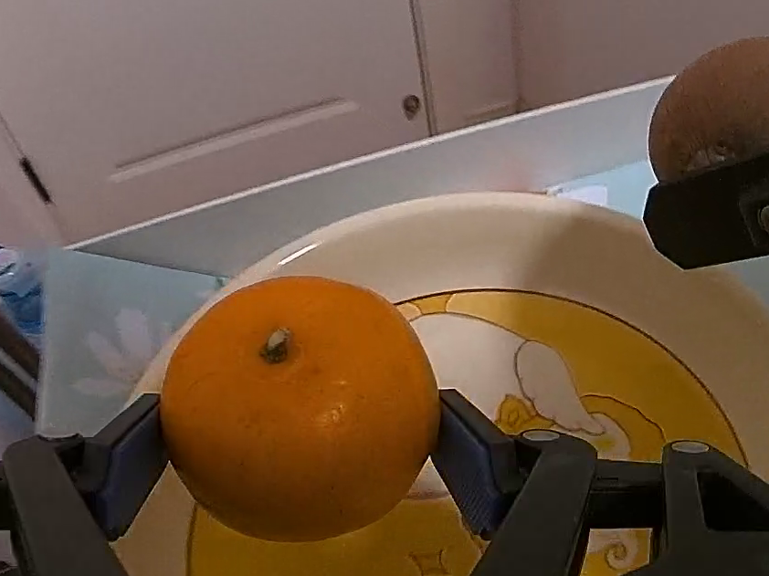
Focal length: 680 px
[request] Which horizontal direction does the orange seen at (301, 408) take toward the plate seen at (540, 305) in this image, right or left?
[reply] Right.
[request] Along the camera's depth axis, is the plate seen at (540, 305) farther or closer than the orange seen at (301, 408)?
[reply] Farther.
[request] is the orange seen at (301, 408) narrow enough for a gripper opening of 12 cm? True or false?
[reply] True.
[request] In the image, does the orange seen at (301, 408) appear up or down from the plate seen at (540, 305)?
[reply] Down.
